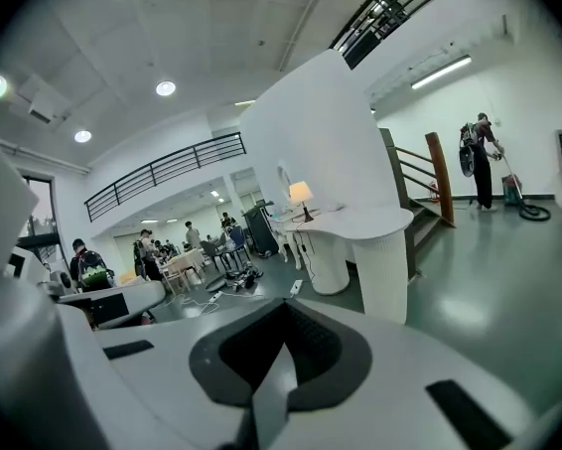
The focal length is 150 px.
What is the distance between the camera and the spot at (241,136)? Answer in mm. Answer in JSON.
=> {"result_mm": 4165}
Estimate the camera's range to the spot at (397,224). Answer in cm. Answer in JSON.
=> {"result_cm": 56.5}
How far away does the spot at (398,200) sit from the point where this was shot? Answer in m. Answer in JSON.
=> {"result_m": 0.895}
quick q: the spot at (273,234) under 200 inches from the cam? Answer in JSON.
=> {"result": true}
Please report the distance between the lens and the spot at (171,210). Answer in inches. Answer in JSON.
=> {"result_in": 208.3}
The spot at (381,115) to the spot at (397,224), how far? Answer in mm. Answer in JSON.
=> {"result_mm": 3645}
